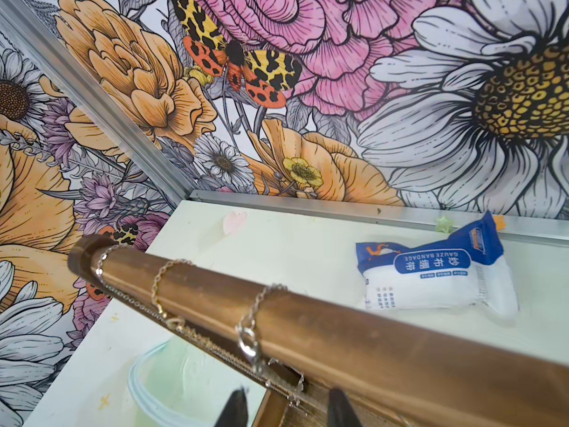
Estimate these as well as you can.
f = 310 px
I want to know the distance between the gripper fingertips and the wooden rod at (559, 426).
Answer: 6.7 centimetres
